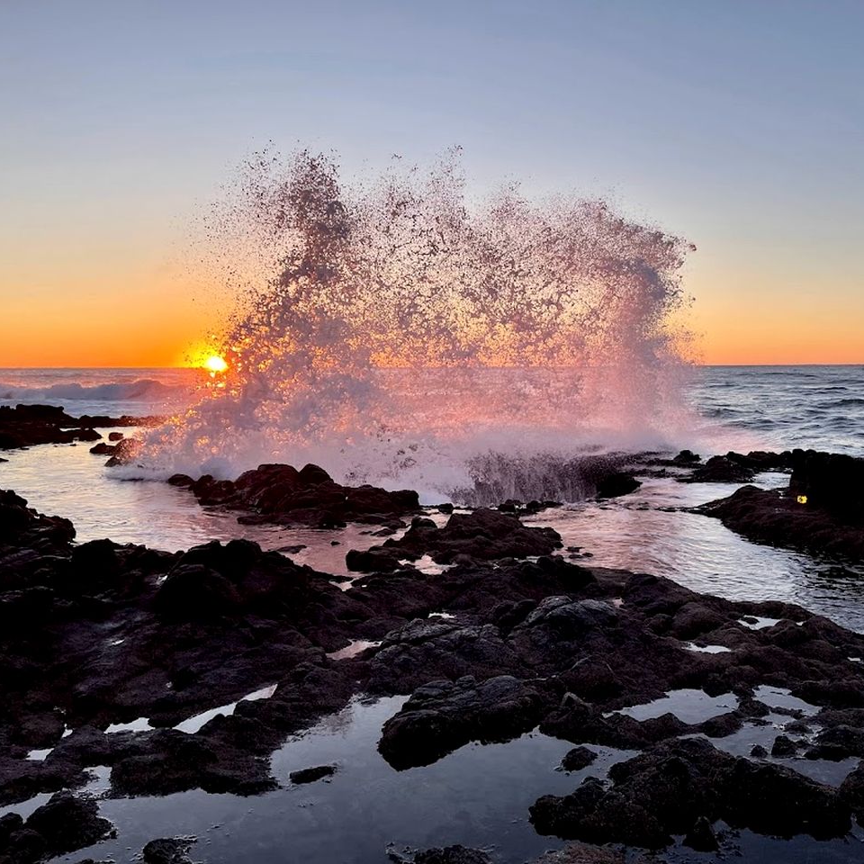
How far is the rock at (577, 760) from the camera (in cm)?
541.0
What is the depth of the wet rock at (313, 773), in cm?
523.8
